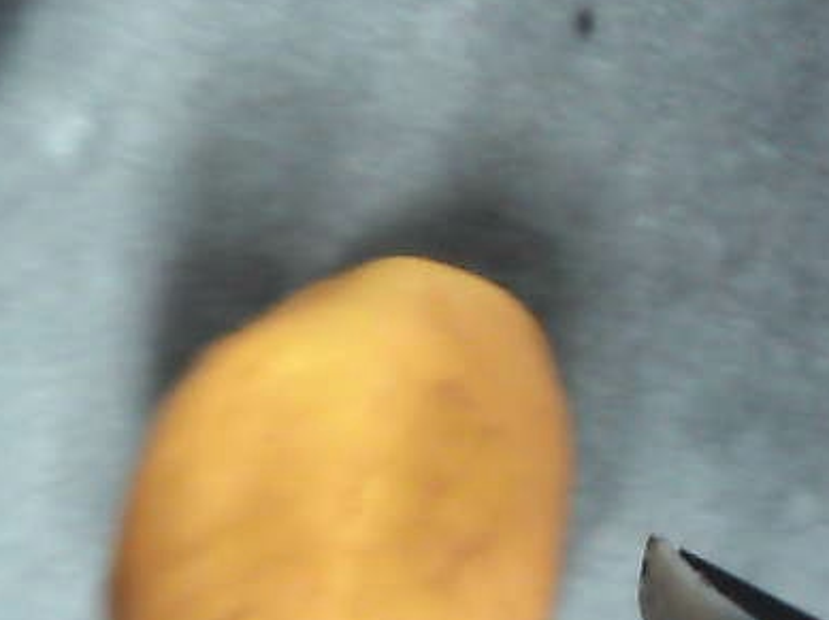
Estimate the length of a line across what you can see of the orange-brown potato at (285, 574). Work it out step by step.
Physical size ≈ 5.5 cm
Edge pixels: (114, 574), (557, 574)
Size in pixels = 557 - 114 = 443 px
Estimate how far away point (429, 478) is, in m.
0.11
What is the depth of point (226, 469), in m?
0.11
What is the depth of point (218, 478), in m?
0.11
